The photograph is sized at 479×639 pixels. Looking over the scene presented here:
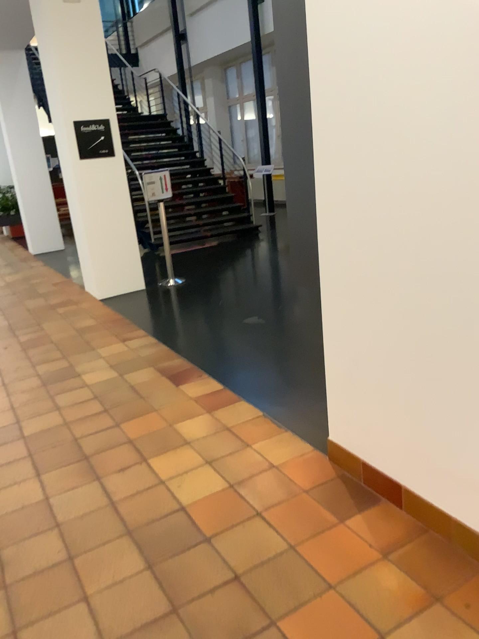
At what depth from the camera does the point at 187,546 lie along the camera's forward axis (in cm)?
215

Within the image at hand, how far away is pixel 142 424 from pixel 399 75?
7.68 ft

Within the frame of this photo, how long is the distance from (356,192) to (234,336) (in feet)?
8.61

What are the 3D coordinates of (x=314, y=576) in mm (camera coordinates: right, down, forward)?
(276, 959, 1929)

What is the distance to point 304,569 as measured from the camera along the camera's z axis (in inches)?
77.5

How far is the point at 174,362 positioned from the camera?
4.12m

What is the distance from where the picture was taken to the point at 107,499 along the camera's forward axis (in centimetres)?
250

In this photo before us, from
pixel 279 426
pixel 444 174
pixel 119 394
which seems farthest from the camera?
pixel 119 394

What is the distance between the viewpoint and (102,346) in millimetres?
4605

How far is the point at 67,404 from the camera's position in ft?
11.7

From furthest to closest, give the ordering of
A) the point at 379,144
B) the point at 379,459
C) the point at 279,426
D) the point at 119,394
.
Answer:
1. the point at 119,394
2. the point at 279,426
3. the point at 379,459
4. the point at 379,144

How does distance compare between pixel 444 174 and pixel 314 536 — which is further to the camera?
pixel 314 536

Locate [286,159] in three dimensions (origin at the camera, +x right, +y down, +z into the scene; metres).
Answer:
(0.22, -0.68, 2.35)

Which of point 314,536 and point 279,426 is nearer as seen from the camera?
point 314,536

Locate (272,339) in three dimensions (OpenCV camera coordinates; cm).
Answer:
(27, 22, 435)

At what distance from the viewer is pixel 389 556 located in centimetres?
198

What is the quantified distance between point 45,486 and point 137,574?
2.83 feet

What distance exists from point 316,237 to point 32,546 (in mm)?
1781

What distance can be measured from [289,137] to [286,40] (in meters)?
0.38

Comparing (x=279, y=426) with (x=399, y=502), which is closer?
(x=399, y=502)

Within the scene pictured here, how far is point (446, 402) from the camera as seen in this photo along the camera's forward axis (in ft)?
6.16

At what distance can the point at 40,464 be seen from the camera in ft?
9.43

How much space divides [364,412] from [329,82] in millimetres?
1350
